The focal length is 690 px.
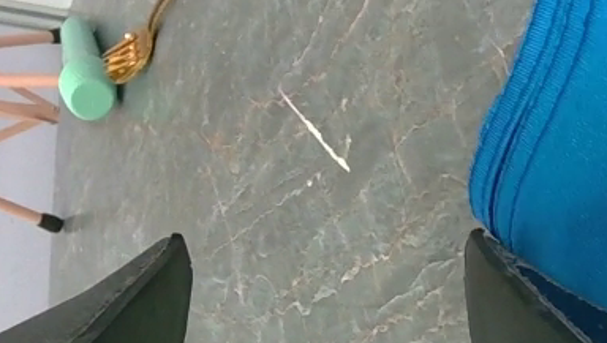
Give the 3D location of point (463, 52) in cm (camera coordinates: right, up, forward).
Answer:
(4.2, 3.1, 17.7)

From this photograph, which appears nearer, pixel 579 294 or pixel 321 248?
pixel 579 294

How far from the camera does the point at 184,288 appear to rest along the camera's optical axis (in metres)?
0.142

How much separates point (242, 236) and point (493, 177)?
0.615 feet

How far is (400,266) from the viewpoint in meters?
0.195

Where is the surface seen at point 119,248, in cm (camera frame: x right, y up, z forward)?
(-13.9, -5.9, 52.6)

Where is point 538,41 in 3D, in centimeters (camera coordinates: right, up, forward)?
(4.3, 2.3, 12.2)

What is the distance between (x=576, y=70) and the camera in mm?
113

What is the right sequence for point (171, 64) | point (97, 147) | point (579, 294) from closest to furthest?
1. point (579, 294)
2. point (171, 64)
3. point (97, 147)

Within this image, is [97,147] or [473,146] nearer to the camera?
[473,146]

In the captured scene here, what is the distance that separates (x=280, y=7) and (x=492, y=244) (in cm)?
17.9

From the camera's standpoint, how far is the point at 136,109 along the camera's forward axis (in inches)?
20.06

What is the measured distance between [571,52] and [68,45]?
594 millimetres

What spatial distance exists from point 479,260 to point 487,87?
0.175ft

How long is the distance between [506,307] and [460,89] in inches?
3.08

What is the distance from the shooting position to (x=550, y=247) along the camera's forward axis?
11.8 centimetres

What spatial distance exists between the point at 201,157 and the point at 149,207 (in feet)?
0.338

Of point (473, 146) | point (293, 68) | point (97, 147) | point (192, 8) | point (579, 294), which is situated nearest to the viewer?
point (579, 294)

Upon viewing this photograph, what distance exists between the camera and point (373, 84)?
0.707ft

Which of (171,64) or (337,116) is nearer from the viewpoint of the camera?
(337,116)

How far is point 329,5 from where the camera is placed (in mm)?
246

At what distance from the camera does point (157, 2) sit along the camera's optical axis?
444 millimetres

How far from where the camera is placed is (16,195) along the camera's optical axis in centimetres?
94.3
